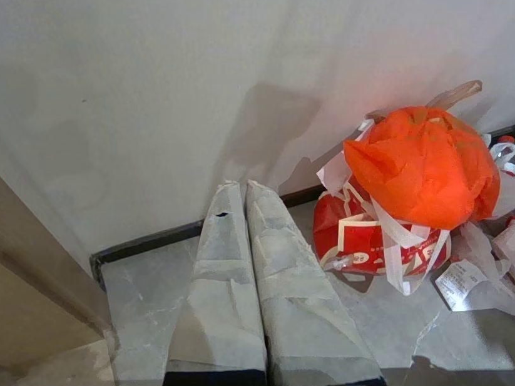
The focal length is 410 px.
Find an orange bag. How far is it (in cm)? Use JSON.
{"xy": [422, 164], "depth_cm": 56.4}
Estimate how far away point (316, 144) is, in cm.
72.3
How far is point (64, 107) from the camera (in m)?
0.47
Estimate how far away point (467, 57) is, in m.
0.63
